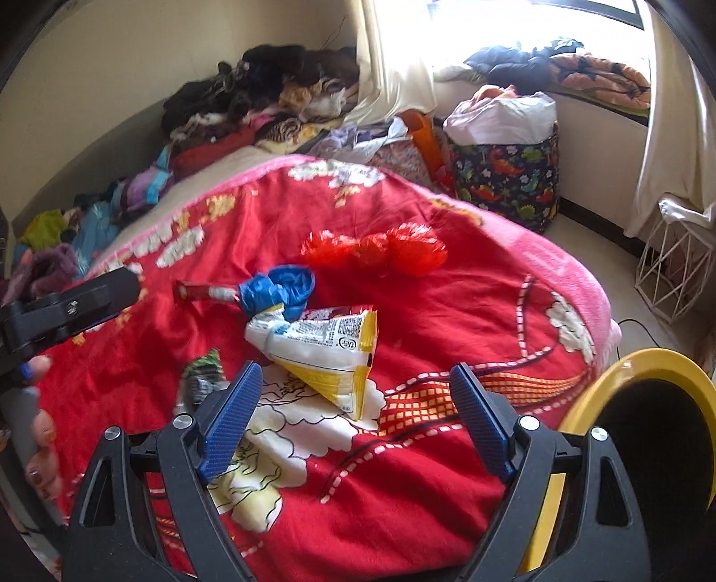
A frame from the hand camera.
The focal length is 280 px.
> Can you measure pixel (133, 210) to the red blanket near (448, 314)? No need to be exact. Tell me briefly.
Straight line: 125 centimeters.
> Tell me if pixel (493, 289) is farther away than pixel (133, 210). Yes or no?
No
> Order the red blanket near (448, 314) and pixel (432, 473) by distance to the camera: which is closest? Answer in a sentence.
It's pixel (432, 473).
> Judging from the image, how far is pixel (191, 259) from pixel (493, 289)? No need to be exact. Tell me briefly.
Somewhere around 42 centimeters.
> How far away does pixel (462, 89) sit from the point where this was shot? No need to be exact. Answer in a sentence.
The camera is 116 centimeters from pixel (462, 89).
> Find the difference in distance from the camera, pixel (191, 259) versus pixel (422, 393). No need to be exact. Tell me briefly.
Roughly 20 centimeters farther from the camera.
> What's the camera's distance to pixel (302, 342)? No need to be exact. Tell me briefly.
Roughly 17 centimeters.
